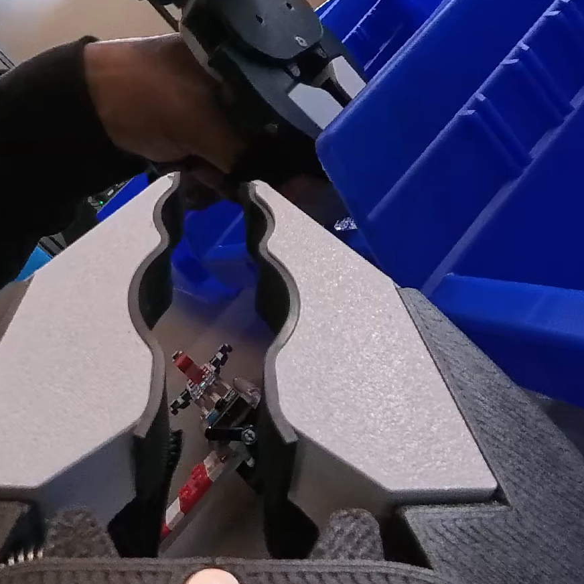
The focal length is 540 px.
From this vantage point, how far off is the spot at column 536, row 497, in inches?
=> Approximately 2.9in.
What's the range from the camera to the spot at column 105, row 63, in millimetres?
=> Approximately 241mm.
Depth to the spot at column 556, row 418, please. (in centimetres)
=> Approximately 17.4cm.
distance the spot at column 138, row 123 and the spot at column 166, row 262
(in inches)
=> Approximately 6.7in.
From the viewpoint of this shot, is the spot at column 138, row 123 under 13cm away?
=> No.
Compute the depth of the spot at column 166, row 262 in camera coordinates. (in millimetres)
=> Approximately 104mm.
